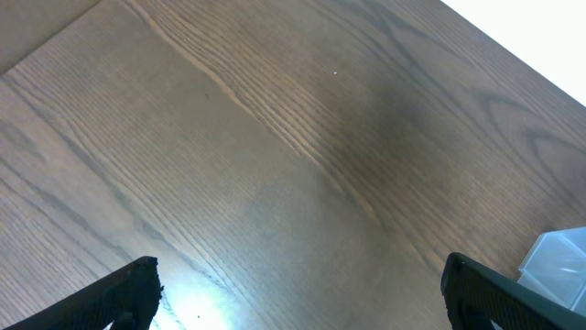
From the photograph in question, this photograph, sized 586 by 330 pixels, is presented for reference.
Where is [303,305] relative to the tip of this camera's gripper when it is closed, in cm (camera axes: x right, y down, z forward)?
(1.1, 13.4, 26.0)

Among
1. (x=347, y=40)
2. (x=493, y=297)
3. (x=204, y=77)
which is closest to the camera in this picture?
(x=493, y=297)

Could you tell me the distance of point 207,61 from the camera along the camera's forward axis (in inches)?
16.57

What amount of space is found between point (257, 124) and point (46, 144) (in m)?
0.272

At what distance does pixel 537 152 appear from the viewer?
42.3cm

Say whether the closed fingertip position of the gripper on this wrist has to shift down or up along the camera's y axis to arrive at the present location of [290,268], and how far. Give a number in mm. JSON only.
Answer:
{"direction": "down", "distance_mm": 92}

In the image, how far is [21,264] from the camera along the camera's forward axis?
344 millimetres

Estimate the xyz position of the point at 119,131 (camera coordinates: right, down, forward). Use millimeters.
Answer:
(-230, -45, 388)

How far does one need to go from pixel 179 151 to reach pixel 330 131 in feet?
0.669

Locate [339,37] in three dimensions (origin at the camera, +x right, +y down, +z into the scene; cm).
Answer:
(6.7, -19.4, 44.8)

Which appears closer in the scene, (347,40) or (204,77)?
(204,77)

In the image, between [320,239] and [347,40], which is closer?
[320,239]

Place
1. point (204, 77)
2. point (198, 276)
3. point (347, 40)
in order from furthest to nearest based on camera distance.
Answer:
point (347, 40)
point (204, 77)
point (198, 276)

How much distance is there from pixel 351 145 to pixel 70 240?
0.370 meters

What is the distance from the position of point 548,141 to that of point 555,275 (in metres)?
0.186

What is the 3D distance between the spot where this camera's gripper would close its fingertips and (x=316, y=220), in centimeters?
28.8

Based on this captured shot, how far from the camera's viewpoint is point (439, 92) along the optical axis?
43.6 centimetres

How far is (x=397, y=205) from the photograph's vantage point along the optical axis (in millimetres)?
392

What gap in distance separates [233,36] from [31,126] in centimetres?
29.3

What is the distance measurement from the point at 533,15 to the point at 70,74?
2.070 ft

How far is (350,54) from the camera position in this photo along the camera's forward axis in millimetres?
442

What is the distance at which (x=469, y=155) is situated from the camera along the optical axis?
41.5 centimetres

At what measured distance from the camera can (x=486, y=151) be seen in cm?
41.9

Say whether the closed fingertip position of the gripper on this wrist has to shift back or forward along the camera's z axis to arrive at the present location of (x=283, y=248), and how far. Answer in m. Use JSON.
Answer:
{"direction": "forward", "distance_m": 0.273}

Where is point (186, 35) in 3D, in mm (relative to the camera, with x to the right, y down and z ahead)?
(-157, -189, 429)

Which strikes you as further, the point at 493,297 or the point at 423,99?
the point at 423,99

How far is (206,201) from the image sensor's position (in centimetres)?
37.5
